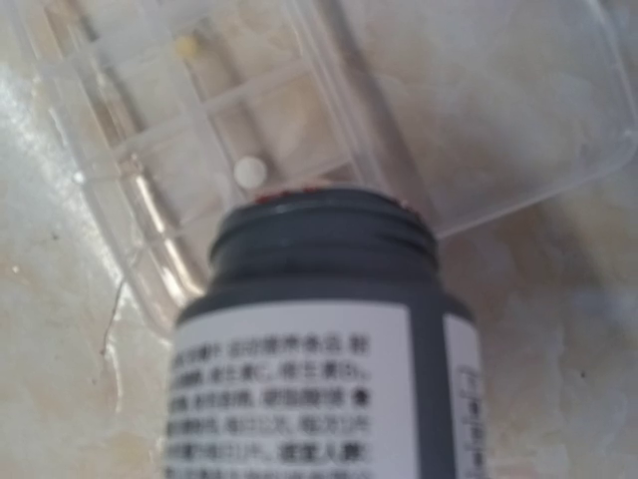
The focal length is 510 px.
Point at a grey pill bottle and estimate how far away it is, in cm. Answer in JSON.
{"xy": [326, 363], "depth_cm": 6.0}
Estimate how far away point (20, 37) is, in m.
0.128
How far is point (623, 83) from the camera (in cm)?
12.9
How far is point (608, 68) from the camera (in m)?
0.128
